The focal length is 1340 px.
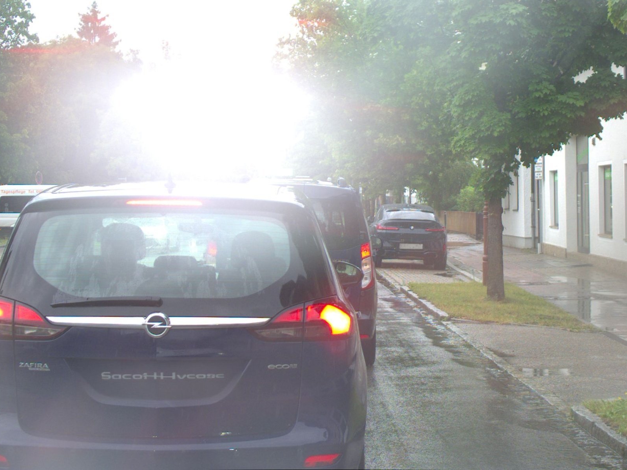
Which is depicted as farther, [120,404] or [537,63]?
[537,63]

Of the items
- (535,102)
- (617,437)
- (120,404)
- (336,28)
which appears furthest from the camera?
(336,28)

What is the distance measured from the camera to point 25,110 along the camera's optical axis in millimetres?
48874

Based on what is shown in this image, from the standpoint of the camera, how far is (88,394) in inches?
214

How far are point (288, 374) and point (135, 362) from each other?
2.04 ft

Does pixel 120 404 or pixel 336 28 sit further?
pixel 336 28

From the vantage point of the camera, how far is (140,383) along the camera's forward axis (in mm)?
5443

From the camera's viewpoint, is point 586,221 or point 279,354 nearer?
point 279,354

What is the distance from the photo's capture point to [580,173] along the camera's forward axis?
35839mm

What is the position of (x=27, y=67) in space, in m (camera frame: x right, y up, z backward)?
(-10.64, 6.18, -49.96)

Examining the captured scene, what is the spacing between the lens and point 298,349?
5522 millimetres

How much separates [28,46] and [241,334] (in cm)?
4619

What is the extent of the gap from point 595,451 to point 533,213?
37.2m

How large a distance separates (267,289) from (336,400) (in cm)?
53

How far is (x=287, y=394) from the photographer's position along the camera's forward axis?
18.1ft

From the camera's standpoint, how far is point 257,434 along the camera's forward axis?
550 centimetres

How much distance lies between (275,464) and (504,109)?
1403 cm

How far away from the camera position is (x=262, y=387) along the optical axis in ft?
18.0

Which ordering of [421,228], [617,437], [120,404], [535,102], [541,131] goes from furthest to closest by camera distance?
[421,228] → [535,102] → [541,131] → [617,437] → [120,404]

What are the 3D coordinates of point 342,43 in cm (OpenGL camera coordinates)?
(100, 655, -4618)

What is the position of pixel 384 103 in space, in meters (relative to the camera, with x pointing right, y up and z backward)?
(2.71, 4.99, -51.08)

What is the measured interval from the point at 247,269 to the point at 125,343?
0.58 meters

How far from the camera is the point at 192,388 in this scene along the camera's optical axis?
5.46 metres
